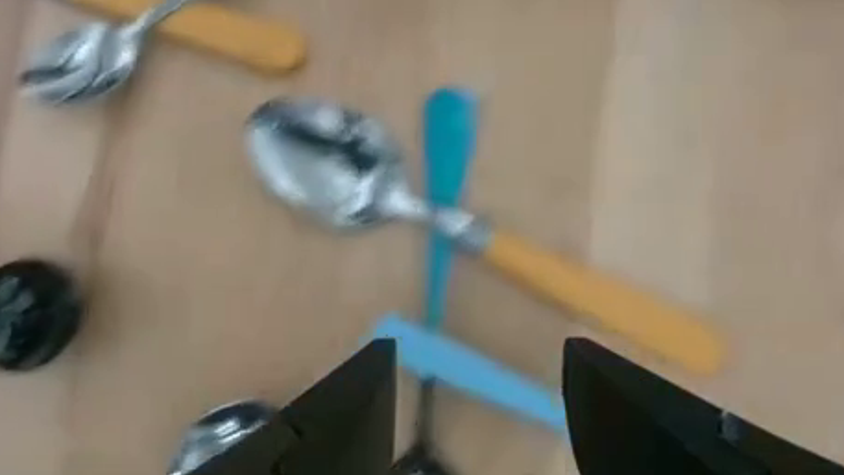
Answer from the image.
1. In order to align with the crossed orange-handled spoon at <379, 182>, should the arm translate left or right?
left
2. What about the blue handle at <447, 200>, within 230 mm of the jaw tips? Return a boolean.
true
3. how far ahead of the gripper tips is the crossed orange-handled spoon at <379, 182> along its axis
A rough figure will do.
roughly 0.12 m
